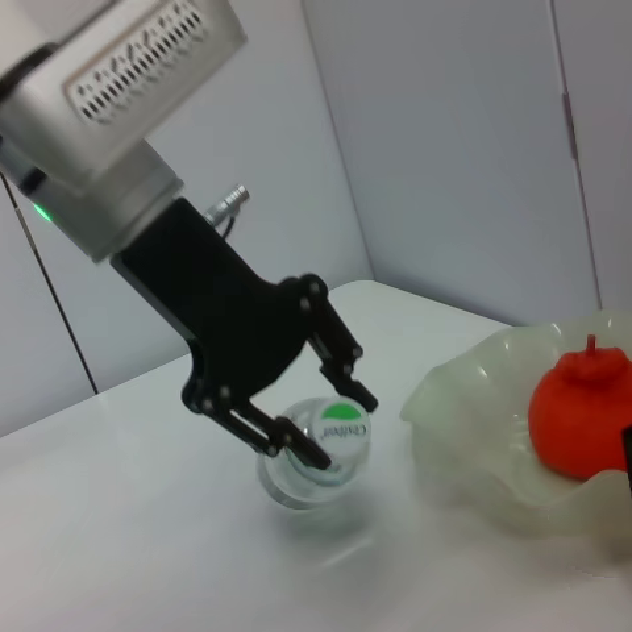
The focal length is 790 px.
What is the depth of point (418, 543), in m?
0.491
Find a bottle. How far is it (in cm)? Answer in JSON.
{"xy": [315, 475], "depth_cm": 44.4}
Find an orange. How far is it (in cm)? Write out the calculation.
Position in the image: (593, 407)
Endpoints: (552, 471), (627, 358)
Span in the image = √((627 - 552)² + (471 - 358)²) = 136 px
True span ≈ 8.4 cm
Depth = focal length × true span / span in the image = 790 × 8.4 / 136 = 48.8 cm
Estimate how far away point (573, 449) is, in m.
0.490
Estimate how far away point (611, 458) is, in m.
0.477
